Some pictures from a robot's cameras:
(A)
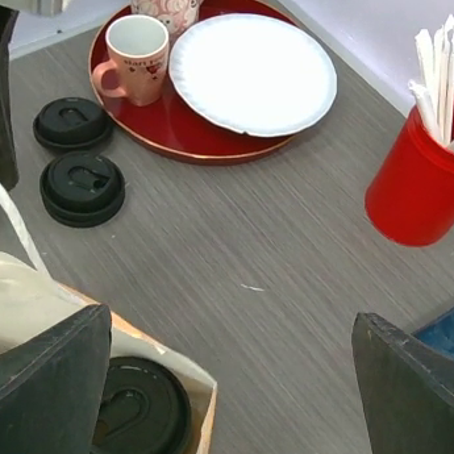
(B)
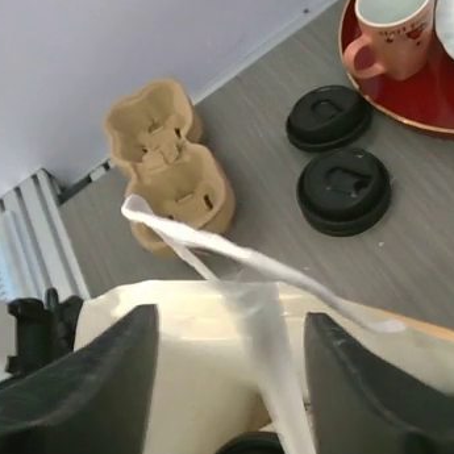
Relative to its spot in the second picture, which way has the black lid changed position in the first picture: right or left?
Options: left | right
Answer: left
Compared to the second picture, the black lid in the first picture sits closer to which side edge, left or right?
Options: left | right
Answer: left
